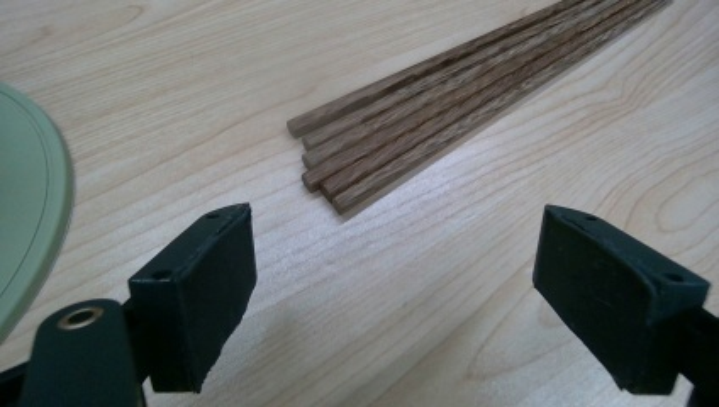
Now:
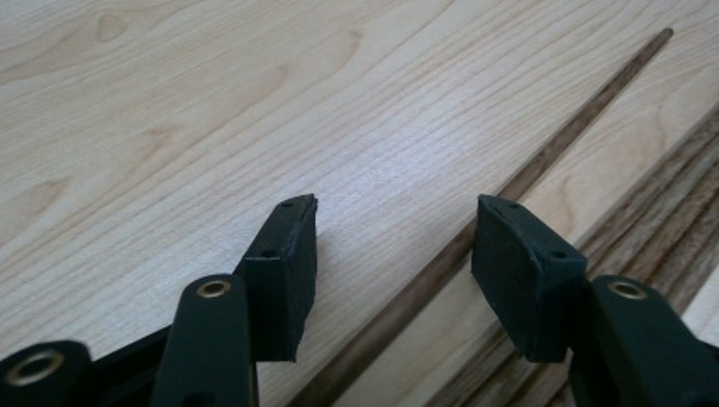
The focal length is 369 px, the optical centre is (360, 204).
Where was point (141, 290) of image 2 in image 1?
[283, 26]
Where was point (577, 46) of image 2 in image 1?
out of view
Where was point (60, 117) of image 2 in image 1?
out of view
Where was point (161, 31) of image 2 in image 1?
out of view
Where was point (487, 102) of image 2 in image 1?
out of view
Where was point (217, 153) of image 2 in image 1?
out of view
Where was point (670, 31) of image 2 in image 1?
out of view
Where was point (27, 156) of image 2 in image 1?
out of view
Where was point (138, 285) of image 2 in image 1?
[281, 24]
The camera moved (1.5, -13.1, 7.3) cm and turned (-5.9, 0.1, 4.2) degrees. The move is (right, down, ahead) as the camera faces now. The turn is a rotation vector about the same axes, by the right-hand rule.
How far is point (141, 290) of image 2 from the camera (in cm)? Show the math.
In image 1: (283, 26)
Lens distortion: small
Corrected for the turn = (283, 26) rotated by (5.9, -0.1, -4.2) degrees = (263, -17)
Shift in y = -17 - 290 = -307 px
Pixels from centre = -17 - 204 = -221 px
Depth = (focal length * move down - pixels from centre * move ahead) / shift = (369 * (-13.1) - (-221) * 7.3) / (-307) = (-4833.9 - (-1613.3)) / (-307) = -3220.6 / (-307) = 10.5 cm
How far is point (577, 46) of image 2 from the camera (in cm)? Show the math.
In image 1: out of view, so can't triangulate
Depth by eye ~ 14.9 cm
